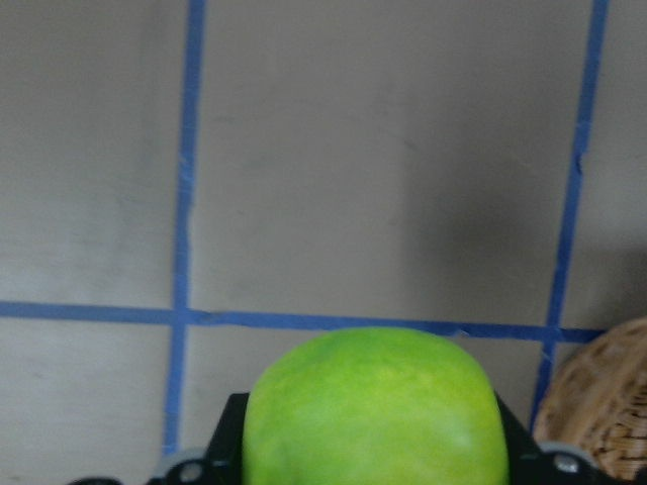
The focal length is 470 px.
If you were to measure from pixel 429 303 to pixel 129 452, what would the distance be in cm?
20.9

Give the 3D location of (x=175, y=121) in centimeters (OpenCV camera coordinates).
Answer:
(-8.6, -6.9, 26.8)

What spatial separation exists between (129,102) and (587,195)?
0.28 metres

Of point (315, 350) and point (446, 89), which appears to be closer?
point (315, 350)

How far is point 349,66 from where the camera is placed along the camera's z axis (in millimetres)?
272

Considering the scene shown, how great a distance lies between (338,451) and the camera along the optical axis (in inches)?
5.20

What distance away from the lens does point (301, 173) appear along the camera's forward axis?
27.9 centimetres

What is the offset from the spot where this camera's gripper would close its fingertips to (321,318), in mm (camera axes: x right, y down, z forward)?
(-14, -10, 132)

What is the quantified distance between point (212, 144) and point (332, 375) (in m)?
0.17

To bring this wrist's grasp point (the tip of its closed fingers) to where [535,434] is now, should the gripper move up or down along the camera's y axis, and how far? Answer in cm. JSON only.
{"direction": "down", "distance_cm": 6.2}

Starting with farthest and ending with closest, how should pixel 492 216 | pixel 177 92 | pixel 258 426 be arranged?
pixel 492 216 > pixel 177 92 > pixel 258 426

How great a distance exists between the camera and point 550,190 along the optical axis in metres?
0.29

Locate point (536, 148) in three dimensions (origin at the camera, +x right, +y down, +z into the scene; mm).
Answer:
(129, -58, 289)

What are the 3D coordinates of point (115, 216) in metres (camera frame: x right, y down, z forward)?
(-0.122, -0.015, 0.273)

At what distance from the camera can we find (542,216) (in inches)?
11.63

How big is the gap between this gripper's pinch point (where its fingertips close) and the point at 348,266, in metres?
0.14

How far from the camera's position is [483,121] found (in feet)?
0.93

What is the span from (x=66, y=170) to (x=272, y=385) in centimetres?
19.6

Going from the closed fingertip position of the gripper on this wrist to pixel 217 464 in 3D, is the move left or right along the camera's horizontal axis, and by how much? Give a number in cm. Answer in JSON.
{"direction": "left", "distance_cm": 3.8}

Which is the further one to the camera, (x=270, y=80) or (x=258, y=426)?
(x=270, y=80)

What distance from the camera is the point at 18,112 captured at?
0.26 m

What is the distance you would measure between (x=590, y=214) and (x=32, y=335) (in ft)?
1.15

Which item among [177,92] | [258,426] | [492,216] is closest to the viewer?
[258,426]

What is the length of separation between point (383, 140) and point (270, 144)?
67mm

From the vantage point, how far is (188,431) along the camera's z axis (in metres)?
0.29

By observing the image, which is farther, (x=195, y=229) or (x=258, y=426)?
(x=195, y=229)

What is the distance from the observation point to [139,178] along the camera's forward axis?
0.27 meters
